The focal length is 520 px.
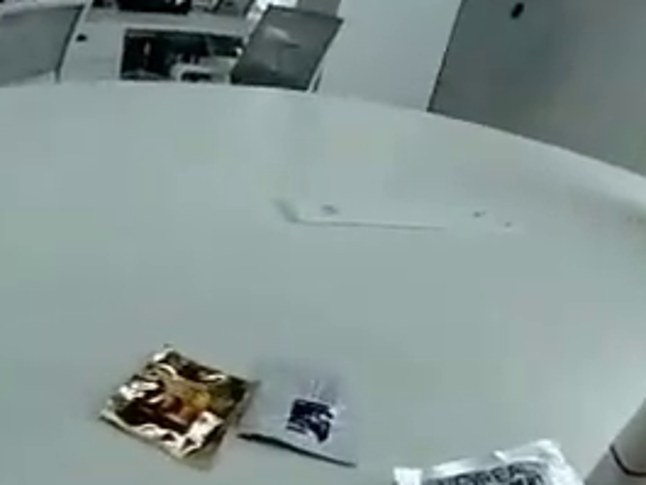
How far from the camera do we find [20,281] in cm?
31.3

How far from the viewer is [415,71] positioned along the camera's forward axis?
9.600 ft

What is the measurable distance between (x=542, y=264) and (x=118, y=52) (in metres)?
2.07

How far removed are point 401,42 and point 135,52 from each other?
143.5 cm

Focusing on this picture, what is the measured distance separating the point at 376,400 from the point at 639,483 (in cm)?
15.9

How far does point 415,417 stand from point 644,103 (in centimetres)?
280.1

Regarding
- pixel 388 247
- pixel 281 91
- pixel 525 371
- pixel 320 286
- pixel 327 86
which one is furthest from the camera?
pixel 327 86

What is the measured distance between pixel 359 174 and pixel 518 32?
306.5 cm

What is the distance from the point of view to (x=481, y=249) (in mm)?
507

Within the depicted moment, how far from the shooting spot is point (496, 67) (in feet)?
10.71

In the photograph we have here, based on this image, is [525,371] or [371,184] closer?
[525,371]

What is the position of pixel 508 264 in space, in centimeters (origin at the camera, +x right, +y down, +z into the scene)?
(18.5, 1.7, 49.4)

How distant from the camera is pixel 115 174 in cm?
49.3

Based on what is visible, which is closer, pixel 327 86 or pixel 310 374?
pixel 310 374

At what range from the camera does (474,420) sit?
280 mm

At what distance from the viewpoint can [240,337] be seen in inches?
12.03

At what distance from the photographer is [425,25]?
278.5cm

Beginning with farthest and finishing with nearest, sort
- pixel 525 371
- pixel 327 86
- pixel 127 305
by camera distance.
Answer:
pixel 327 86
pixel 525 371
pixel 127 305

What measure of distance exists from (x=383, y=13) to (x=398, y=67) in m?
0.34

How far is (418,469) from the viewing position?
24.0cm

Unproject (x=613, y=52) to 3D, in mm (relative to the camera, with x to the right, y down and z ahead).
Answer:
(1606, -1188, 2482)

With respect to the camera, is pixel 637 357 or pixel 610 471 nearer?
pixel 610 471

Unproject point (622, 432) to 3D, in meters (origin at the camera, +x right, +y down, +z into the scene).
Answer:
(0.165, 0.095, 0.231)
